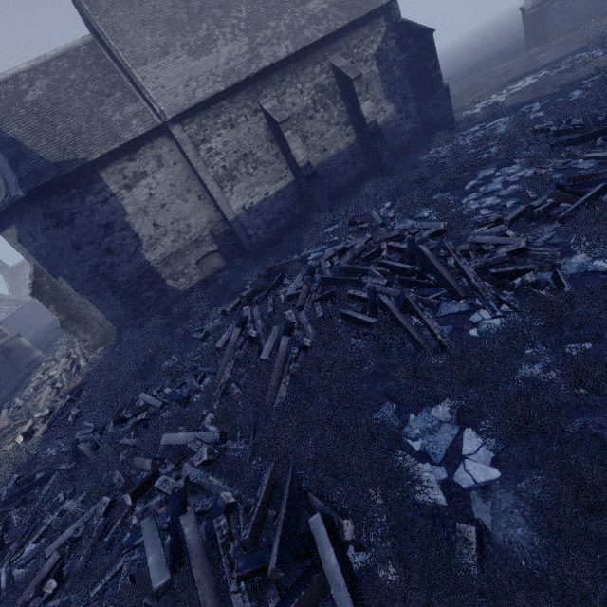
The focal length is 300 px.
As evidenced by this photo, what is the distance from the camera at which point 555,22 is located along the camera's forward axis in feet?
81.1

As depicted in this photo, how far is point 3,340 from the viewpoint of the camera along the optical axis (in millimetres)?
18234

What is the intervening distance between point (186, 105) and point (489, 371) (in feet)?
47.1

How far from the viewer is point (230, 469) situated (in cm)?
531

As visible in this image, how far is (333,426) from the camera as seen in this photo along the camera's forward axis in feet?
15.1

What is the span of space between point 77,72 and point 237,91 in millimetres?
7003

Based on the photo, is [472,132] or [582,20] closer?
[472,132]

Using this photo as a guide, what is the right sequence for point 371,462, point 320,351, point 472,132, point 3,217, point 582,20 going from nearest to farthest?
point 371,462 → point 320,351 → point 3,217 → point 472,132 → point 582,20

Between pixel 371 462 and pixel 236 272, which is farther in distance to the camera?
pixel 236 272

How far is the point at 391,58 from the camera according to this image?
1606 centimetres

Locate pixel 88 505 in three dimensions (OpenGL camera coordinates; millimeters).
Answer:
(-4413, -4140, -6234)

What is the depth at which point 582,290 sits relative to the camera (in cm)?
465

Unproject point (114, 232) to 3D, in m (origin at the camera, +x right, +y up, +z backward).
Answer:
(-8.35, 3.12, -13.39)

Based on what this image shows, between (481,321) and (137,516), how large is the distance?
699 centimetres

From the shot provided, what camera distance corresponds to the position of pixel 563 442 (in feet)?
10.8

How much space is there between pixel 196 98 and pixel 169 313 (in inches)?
382

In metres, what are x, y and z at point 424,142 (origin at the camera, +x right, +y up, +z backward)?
(7.28, 9.68, -18.28)

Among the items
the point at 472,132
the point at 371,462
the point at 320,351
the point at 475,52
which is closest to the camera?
the point at 371,462

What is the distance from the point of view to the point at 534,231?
258 inches

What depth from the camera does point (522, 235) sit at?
22.0 ft

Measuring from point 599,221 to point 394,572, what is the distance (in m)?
6.54

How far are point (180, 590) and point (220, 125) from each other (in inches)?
599

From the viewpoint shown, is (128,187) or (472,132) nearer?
(128,187)
